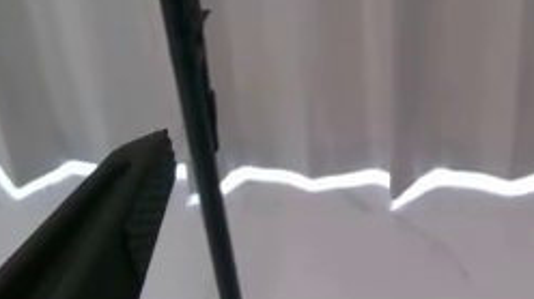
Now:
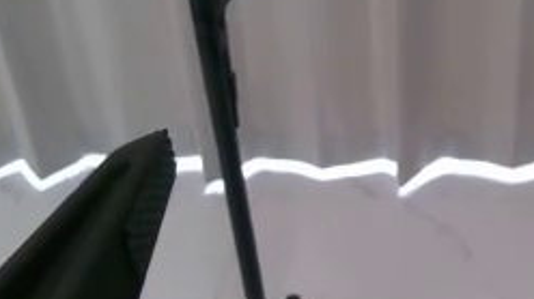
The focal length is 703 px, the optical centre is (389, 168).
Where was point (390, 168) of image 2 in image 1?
[383, 180]
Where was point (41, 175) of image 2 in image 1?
[18, 183]
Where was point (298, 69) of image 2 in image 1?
[287, 76]
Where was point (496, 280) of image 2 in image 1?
out of view
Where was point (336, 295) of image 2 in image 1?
out of view
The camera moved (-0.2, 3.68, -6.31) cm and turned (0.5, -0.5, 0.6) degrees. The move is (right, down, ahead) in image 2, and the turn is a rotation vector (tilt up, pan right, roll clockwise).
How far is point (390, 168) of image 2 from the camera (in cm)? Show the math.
In image 1: (383, 180)
Lens distortion: small
With the camera's turn undone = (383, 180) rotated by (-0.5, 0.5, -0.6) degrees = (389, 186)
Parallax in y = 186 − 168 = 18 px
Pixels from centre = 186 − 168 = 18 px
Depth = (focal length × move down − pixels from centre × move ahead) / parallax = (703 × 3.68 − 18 × (-6.31)) / 18 = (2587.04 − (-113.58)) / 18 = 2700.62 / 18 = 150.0 cm
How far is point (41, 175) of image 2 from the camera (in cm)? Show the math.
In image 1: (18, 183)
Lens distortion: small
With the camera's turn undone = (18, 183) rotated by (-0.5, 0.5, -0.6) degrees = (26, 193)
Parallax in y = 193 − 175 = 18 px
Pixels from centre = 193 − 168 = 25 px
Depth = (focal length × move down − pixels from centre × move ahead) / parallax = (703 × 3.68 − 25 × (-6.31)) / 18 = (2587.04 − (-157.75)) / 18 = 2744.79 / 18 = 152.5 cm
